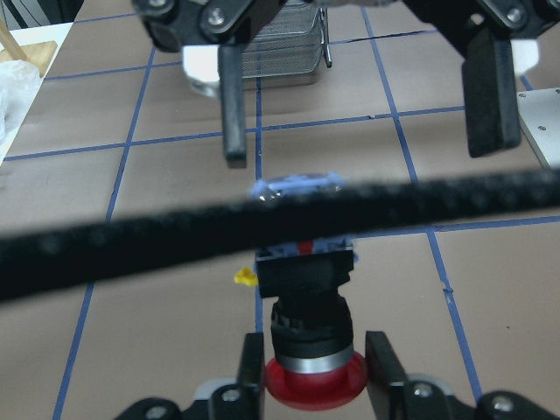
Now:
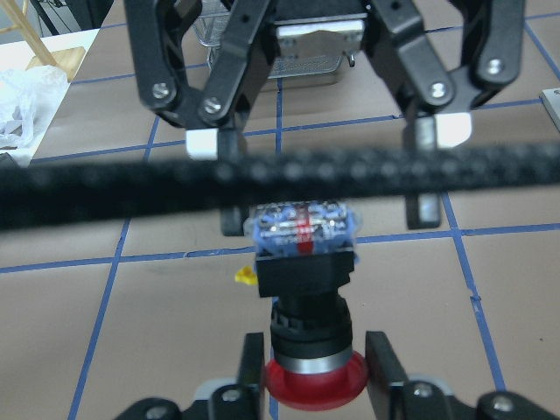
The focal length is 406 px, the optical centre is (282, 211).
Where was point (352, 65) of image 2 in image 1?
[329, 65]
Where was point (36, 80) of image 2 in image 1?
[6, 76]
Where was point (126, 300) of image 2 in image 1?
[109, 299]
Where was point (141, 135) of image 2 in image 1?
[119, 133]
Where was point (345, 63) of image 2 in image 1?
[322, 64]
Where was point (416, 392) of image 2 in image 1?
on the gripper
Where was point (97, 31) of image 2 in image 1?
[70, 26]
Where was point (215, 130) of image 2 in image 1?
moved
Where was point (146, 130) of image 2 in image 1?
[124, 128]
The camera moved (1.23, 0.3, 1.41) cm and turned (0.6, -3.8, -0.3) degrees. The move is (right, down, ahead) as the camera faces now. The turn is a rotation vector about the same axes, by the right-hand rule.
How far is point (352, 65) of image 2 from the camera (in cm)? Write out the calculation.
Match in image 1: (329, 65)
Lens distortion: small
Without the rotation = (329, 65) rotated by (-0.6, 3.8, 0.3) degrees = (357, 69)
Shift in x = 357 − 352 = 5 px, too small to triangulate
Depth by eye ≈ 77.5 cm
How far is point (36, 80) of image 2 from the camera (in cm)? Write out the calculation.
Match in image 1: (6, 76)
Lens distortion: small
Without the rotation = (6, 76) rotated by (-0.6, 3.8, 0.3) degrees = (45, 85)
Shift in x = 45 − 36 = 9 px, too small to triangulate
Depth by eye ≈ 92.9 cm
